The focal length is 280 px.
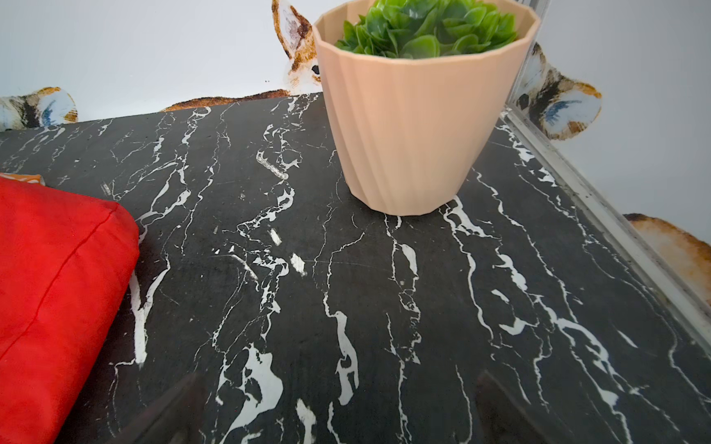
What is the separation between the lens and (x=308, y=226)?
0.777 feet

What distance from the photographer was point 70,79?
1.275ft

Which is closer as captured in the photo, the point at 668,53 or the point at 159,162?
the point at 668,53

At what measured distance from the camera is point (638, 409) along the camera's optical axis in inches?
5.83

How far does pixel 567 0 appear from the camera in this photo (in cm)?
34.3

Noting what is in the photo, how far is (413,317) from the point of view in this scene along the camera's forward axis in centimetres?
18.2

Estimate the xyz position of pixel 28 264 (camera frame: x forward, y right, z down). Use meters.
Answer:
(0.151, -0.194, 0.023)

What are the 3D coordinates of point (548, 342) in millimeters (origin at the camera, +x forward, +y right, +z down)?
(170, 115, 68)

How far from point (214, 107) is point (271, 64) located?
10.0 centimetres

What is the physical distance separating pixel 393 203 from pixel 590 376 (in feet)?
0.498

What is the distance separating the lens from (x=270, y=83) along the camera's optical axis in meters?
0.411

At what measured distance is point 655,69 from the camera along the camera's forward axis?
0.260 metres

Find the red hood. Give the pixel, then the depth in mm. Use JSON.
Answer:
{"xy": [23, 299], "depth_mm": 143}

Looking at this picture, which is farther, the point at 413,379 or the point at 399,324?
the point at 399,324

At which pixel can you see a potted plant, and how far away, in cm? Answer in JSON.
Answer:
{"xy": [423, 108], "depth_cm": 15.5}

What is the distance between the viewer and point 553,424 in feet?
0.469

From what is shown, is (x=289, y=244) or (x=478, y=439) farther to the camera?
(x=289, y=244)

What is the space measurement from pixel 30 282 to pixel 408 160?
0.776 feet

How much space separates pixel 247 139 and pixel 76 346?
24.4 centimetres
